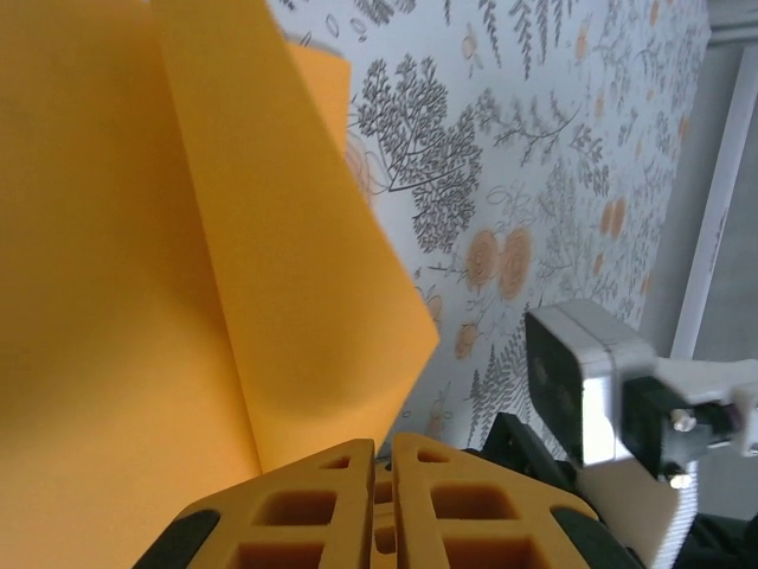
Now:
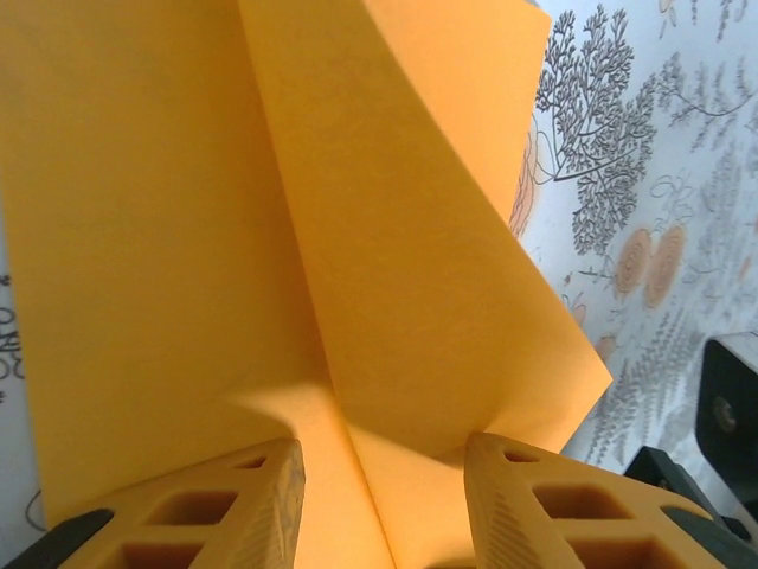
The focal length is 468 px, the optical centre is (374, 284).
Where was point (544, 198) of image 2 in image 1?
[381, 206]
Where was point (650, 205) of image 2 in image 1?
[489, 211]
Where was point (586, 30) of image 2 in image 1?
[398, 73]
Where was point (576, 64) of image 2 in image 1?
[393, 99]
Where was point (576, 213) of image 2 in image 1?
[415, 218]
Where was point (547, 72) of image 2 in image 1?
[367, 106]
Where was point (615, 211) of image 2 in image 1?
[454, 216]
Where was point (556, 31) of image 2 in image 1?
[370, 74]
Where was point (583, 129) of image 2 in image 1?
[409, 149]
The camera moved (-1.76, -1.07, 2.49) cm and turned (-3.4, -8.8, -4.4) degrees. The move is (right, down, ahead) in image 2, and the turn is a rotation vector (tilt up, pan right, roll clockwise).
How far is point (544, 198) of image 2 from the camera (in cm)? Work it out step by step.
Same point in image 1: (381, 206)
Lens distortion: small
With the camera's turn undone = (381, 206) rotated by (3.4, 8.8, 4.4) degrees = (461, 179)
Parallax in x = 461 - 544 = -83 px
Pixels from centre = 461 - 374 = 87 px
Depth = (focal length · move right - pixels from centre · move ahead) / parallax = (468 · (-1.76) - 87 · 2.49) / (-83) = (-823.68 - 216.63) / (-83) = -1040.31 / (-83) = 12.5 cm
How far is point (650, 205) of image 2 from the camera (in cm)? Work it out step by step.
Same point in image 1: (489, 211)
Lens distortion: small
With the camera's turn undone = (489, 211) rotated by (3.4, 8.8, 4.4) degrees = (577, 190)
Parallax in x = 577 - 650 = -73 px
Pixels from centre = 577 - 374 = 203 px
Depth = (focal length · move right - pixels from centre · move ahead) / parallax = (468 · (-1.76) - 203 · 2.49) / (-73) = (-823.68 - 505.47) / (-73) = -1329.15 / (-73) = 18.2 cm
